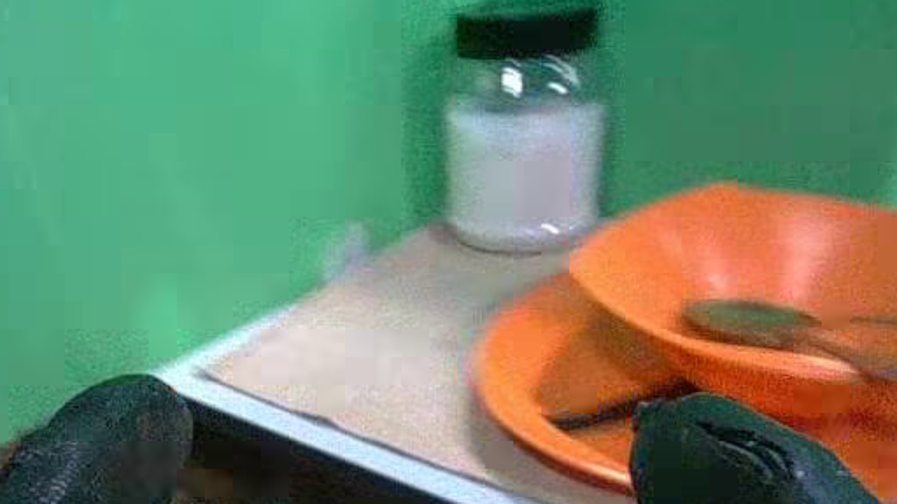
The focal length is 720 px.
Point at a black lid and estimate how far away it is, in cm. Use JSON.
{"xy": [561, 25], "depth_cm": 43.3}
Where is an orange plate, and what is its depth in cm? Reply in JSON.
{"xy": [552, 352], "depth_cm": 36.9}
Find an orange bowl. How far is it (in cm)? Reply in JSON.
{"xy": [826, 256], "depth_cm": 36.5}
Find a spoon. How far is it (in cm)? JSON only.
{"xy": [736, 321], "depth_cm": 35.6}
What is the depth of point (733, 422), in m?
0.082
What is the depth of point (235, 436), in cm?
38.8
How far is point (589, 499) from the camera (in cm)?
28.8
